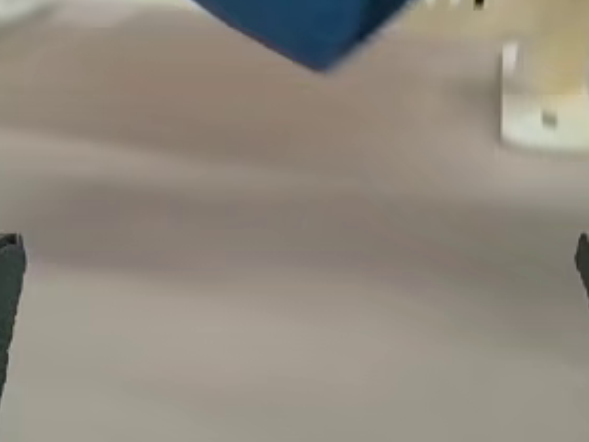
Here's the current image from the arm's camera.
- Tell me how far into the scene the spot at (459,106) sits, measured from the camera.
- 46.6 centimetres
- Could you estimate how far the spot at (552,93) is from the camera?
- 46.2 centimetres
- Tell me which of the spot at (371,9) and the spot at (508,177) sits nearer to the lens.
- the spot at (371,9)
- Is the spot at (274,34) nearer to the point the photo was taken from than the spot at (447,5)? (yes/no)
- yes
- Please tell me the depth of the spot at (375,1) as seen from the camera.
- 27.8 centimetres
